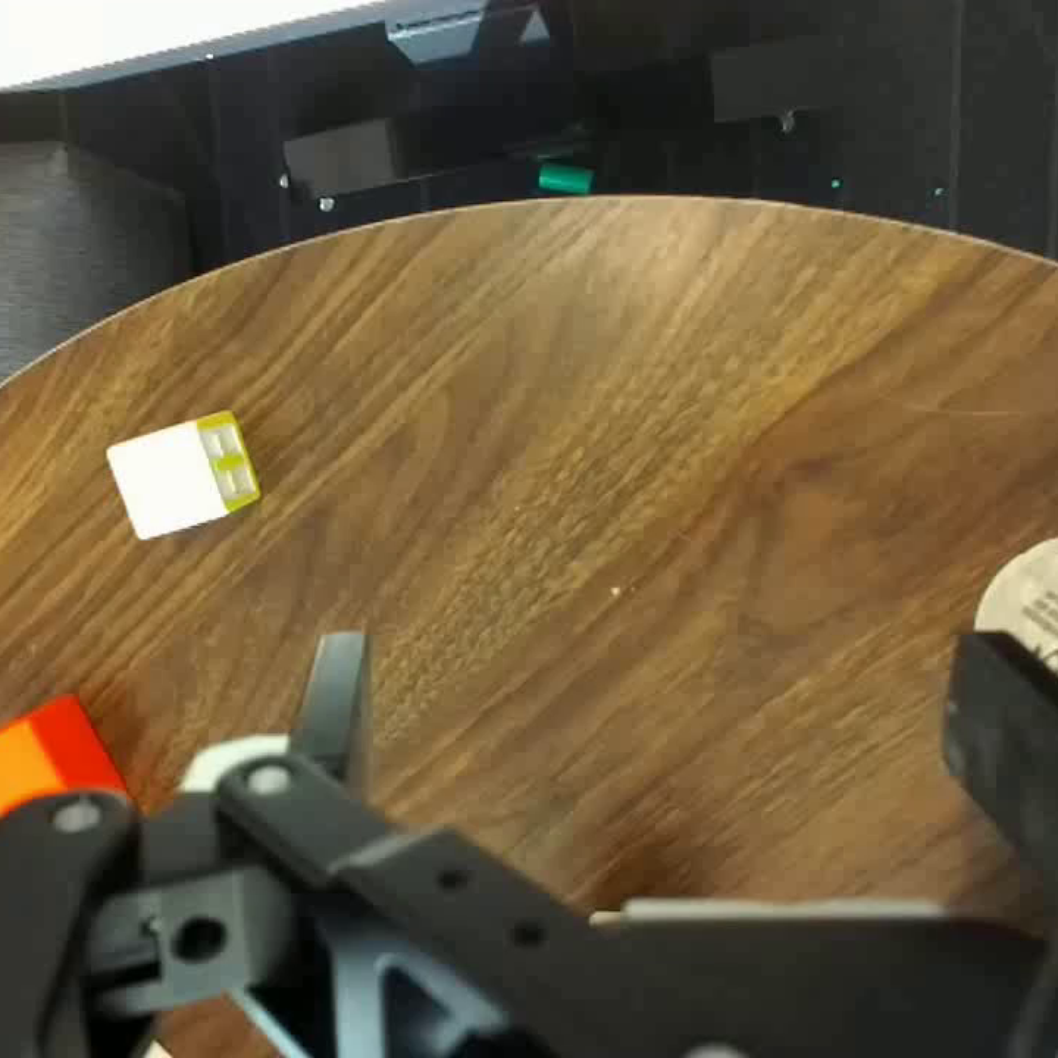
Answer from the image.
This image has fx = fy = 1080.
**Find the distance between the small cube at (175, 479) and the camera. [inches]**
About 12.8 in

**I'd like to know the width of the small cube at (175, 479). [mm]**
About 40 mm

